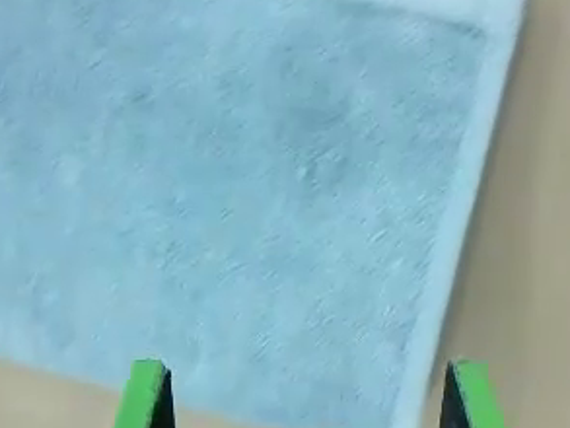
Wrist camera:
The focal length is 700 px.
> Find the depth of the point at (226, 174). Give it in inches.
8.9
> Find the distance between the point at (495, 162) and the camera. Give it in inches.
8.1
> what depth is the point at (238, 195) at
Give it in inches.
8.9
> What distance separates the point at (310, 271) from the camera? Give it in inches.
9.0
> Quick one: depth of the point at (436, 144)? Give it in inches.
8.2
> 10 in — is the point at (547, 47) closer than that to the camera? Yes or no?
Yes
